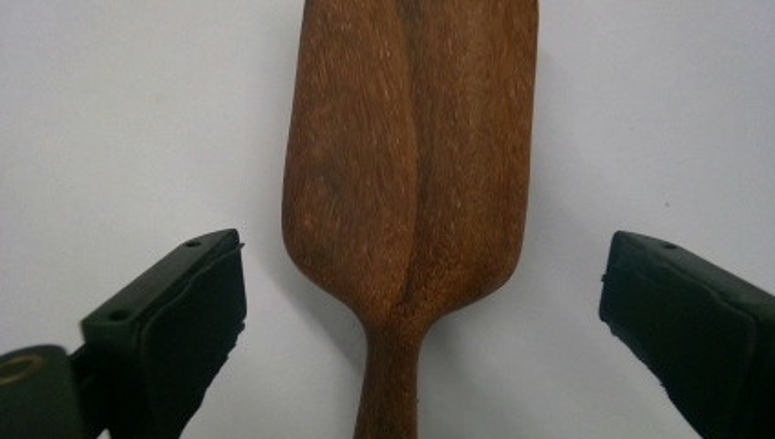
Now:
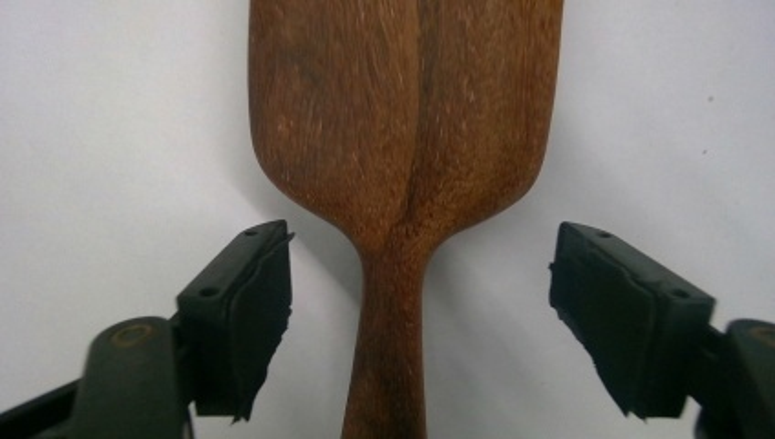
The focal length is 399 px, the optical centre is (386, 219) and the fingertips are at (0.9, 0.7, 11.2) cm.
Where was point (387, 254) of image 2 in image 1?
[388, 329]
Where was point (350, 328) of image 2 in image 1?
[353, 398]
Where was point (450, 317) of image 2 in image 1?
[447, 391]
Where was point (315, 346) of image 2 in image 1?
[323, 417]
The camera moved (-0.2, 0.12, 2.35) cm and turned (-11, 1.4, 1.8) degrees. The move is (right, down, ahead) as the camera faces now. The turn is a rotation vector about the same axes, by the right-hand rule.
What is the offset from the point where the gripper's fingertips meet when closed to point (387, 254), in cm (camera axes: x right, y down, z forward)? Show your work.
Match in image 1: (388, 329)
Lens distortion: small
With the camera's turn undone = (388, 329) rotated by (11, -1.4, -1.8) degrees = (380, 250)
Parallax in x = 380 - 387 = -7 px, too small to triangulate
Depth by eye ≈ 10.3 cm
Right of the camera = (x - centre x) · depth / focal length = (387 - 386) · 10.3 / 399 = 0.0 cm
Down from the camera = (y - centre y) · depth / focal length = (254 - 219) · 10.3 / 399 = 0.9 cm
From the fingertips = (right, down, depth) - fingertips = (0.0, 0.9, 10.3) - (0.9, 0.7, 11.2) = (-0.9, 0.2, -0.9) cm
If I closed now, would that point be between the fingertips? yes
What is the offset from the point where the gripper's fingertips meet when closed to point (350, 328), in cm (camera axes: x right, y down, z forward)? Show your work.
Match in image 1: (353, 398)
Lens distortion: small
With the camera's turn undone = (353, 398) rotated by (11, -1.4, -1.8) degrees = (350, 314)
Parallax in y = 314 - 328 = -14 px
Pixels from centre = 314 - 219 = 95 px
Depth = (focal length · move down - pixels from centre · move ahead) / parallax = (399 · 0.12 - 95 · 2.35) / (-14) = (47.88 - 223.25) / (-14) = -175.37 / (-14) = 12.5 cm
Right of the camera = (x - centre x) · depth / focal length = (350 - 386) · 12.5 / 399 = -1.1 cm
Down from the camera = (y - centre y) · depth / focal length = (328 - 219) · 12.5 / 399 = 3.4 cm
From the fingertips = (right, down, depth) - fingertips = (-1.1, 3.4, 12.5) - (0.9, 0.7, 11.2) = (-2.0, 2.7, 1.3) cm
If I closed now, would that point be between the fingertips? no
